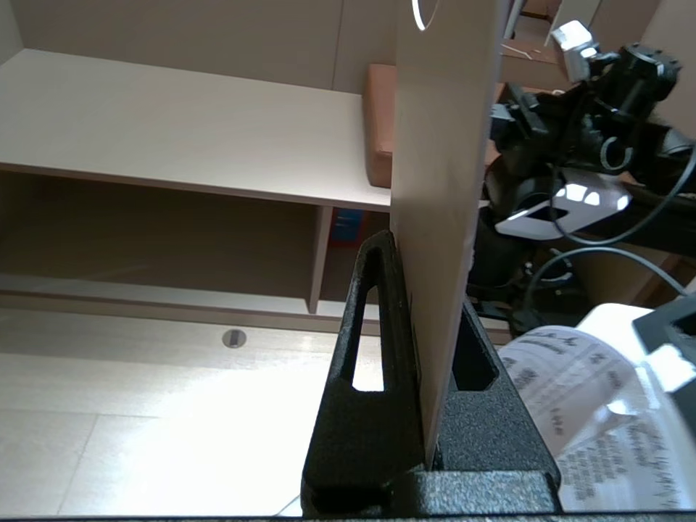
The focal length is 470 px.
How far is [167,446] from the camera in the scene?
0.95 metres

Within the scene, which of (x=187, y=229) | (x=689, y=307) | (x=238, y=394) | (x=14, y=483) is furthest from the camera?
(x=187, y=229)

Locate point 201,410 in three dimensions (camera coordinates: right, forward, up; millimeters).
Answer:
(-319, 1017, -323)

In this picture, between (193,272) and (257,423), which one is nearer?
(257,423)

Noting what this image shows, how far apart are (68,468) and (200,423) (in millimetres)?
246

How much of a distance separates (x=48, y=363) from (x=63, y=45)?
73.4 cm

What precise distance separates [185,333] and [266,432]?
1.031 feet

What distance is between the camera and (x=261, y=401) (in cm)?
106.3

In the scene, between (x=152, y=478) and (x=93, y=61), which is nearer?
(x=152, y=478)

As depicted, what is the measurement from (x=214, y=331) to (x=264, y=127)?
1.649ft

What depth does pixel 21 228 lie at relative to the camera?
1176 millimetres

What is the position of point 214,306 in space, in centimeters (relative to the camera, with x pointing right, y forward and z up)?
(-32.7, 115.5, -11.1)

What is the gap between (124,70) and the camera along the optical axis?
114.7 cm

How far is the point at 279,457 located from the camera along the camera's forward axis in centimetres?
98.8

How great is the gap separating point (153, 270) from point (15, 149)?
40.6 cm

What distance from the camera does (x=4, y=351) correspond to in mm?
1019

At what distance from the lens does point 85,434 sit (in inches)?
36.84

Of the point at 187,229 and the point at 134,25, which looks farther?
the point at 187,229

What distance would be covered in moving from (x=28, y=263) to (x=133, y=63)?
0.54 m

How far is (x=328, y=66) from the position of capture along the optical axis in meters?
1.25

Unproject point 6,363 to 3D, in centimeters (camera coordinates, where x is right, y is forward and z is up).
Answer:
(-72.7, 100.0, -21.8)

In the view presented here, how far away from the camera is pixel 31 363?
39.81 inches

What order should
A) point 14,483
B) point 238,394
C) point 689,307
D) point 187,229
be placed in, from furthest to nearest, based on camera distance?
point 187,229, point 238,394, point 14,483, point 689,307
